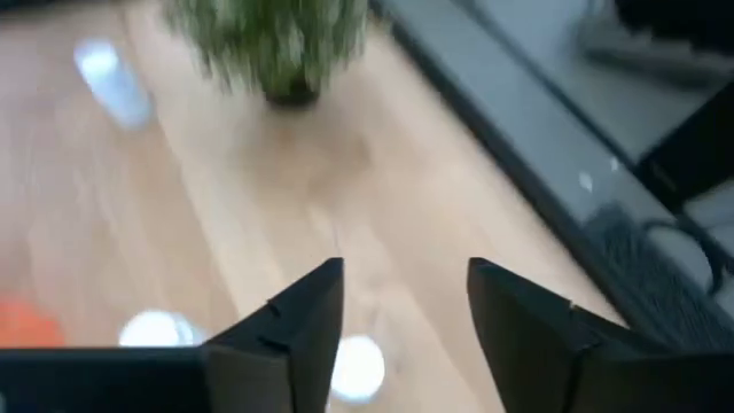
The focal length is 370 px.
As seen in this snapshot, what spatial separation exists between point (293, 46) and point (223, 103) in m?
0.17

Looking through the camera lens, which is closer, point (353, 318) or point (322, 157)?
point (353, 318)

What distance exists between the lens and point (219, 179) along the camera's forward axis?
14.50 inches

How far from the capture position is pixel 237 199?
36.0 centimetres

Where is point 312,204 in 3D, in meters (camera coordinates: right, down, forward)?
(-0.055, -0.003, 0.365)

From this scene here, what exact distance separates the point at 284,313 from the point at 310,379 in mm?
13

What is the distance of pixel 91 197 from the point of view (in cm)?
34.7

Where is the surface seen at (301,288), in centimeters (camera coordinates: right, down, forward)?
(-1.5, 1.8, 8.3)

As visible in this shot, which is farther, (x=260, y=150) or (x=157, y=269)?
(x=260, y=150)

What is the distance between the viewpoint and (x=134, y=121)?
39.0cm

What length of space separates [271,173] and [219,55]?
0.12 metres

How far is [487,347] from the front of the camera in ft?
0.30

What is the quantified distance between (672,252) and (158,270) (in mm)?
499

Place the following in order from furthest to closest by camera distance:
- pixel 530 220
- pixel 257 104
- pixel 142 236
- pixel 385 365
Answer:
1. pixel 257 104
2. pixel 530 220
3. pixel 142 236
4. pixel 385 365

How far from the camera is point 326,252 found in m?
0.34

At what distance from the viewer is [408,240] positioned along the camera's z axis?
1.171ft

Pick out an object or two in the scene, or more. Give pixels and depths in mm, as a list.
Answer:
- far-centre bottle [358, 367]: 297 mm

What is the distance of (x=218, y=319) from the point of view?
0.31 m
